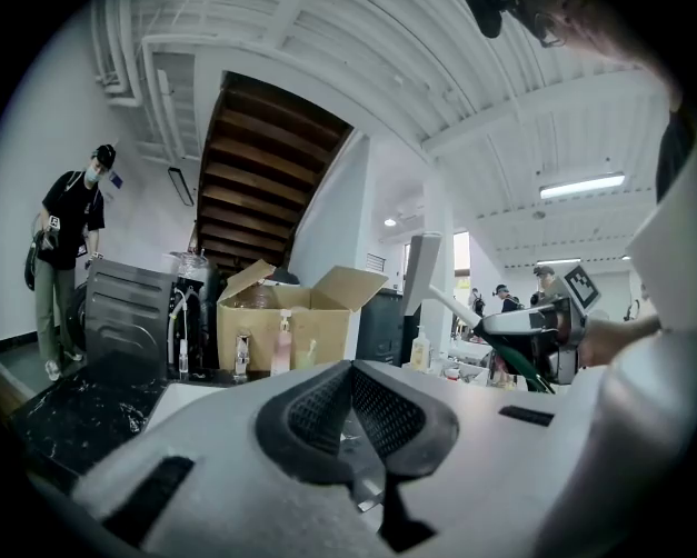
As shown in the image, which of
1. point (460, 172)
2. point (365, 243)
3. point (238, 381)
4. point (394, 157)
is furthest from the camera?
point (460, 172)

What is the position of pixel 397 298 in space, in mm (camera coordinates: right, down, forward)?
(437, 175, 1460)

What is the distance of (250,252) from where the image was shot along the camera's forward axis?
2.302m

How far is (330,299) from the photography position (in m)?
0.963

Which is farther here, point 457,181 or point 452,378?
point 457,181

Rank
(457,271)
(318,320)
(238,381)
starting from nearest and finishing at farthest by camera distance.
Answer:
(238,381)
(318,320)
(457,271)

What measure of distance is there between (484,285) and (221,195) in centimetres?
698.1

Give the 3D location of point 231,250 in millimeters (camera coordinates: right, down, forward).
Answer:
(-1699, -413, 2143)

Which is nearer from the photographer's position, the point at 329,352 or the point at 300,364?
the point at 300,364

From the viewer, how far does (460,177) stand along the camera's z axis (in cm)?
178.3

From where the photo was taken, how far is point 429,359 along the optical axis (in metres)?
1.063

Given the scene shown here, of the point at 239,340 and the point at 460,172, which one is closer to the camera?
the point at 239,340

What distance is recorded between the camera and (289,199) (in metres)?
1.781

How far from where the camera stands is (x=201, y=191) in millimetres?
1380

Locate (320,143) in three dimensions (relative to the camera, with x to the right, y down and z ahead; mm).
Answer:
(-290, -1406, 1454)

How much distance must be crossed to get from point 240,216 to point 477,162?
3.015 metres

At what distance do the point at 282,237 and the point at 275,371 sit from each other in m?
2.001

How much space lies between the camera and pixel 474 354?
4.959 feet

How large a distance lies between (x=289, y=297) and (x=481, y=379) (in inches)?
54.78

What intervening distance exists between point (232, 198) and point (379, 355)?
224.0 centimetres

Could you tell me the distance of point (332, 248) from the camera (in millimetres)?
1437

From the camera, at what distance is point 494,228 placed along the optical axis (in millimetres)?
2651

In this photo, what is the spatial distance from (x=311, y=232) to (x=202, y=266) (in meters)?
1.258
